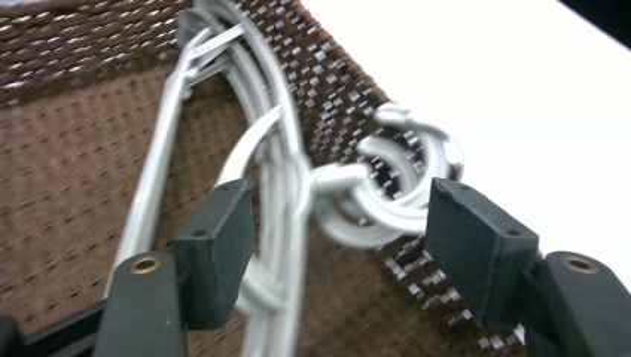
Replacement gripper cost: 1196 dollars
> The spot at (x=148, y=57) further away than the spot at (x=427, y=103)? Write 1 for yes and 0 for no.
0
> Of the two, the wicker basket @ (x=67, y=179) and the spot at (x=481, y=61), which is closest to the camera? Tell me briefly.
Closer: the wicker basket @ (x=67, y=179)
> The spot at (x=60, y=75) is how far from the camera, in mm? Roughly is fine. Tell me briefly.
Close to 274 mm.
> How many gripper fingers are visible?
Two gripper fingers are visible.
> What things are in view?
White hangers, a brown woven basket, dark gripper fingers
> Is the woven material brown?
Yes, the woven material is brown.
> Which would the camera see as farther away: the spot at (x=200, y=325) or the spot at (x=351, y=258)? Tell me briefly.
The spot at (x=351, y=258), I'd say.
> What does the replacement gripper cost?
The replacement gripper costs 1196 dollars.
